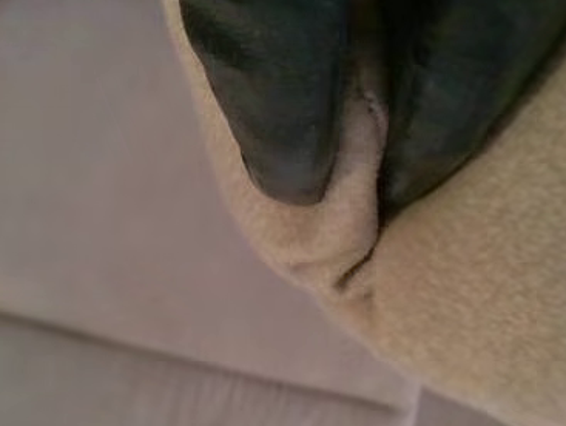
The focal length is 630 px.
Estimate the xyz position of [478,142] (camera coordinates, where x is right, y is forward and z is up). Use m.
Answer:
(0.023, 0.074, 0.008)

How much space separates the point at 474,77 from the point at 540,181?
18 millimetres

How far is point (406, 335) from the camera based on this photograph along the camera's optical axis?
10.1 cm

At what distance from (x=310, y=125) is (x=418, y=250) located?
0.030 meters

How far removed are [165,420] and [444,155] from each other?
23.37 inches

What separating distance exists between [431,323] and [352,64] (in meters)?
0.043

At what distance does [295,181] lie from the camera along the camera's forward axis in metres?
0.083

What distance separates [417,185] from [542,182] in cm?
1.6

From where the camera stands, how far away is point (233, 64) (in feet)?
0.209

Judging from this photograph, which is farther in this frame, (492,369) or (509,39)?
(492,369)

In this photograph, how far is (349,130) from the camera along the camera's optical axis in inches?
3.08

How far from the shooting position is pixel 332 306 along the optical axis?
111 millimetres

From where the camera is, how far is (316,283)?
4.17 inches

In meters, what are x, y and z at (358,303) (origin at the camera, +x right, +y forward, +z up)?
(0.013, 0.105, -0.015)

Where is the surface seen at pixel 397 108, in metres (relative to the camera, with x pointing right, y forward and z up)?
(0.013, 0.072, 0.012)

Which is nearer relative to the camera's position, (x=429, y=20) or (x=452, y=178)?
(x=429, y=20)

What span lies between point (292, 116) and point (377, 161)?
17 mm

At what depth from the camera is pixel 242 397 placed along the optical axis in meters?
0.618

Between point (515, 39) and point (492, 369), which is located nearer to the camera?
point (515, 39)

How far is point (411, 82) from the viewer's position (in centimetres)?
6.6

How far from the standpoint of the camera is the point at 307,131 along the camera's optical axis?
0.072 metres
